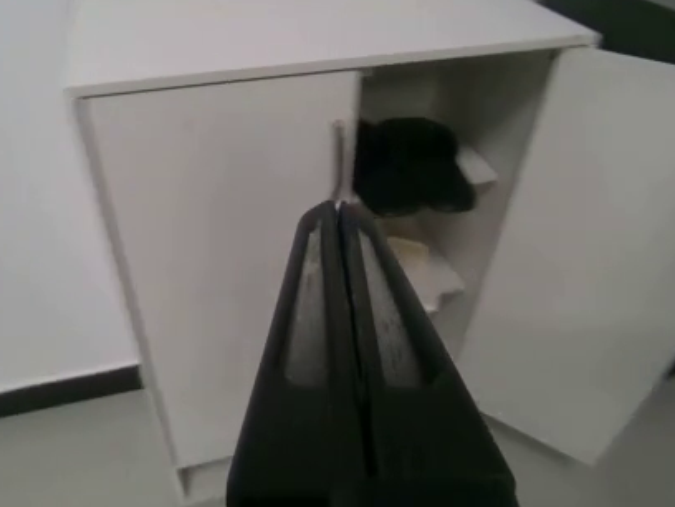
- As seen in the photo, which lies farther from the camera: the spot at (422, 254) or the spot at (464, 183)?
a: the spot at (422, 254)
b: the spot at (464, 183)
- a: the spot at (422, 254)
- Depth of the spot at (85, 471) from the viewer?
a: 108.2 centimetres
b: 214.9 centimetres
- a: 108.2 centimetres
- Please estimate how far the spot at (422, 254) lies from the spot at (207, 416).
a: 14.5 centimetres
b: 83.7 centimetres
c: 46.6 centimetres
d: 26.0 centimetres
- c: 46.6 centimetres
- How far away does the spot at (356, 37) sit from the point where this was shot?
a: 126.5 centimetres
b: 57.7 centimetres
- b: 57.7 centimetres
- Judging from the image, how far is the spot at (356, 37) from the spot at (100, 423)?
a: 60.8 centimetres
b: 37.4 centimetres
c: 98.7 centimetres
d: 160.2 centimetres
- c: 98.7 centimetres
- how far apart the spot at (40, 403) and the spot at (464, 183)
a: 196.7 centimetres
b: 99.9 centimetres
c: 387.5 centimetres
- b: 99.9 centimetres
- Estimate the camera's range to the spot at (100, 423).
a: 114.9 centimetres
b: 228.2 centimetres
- a: 114.9 centimetres
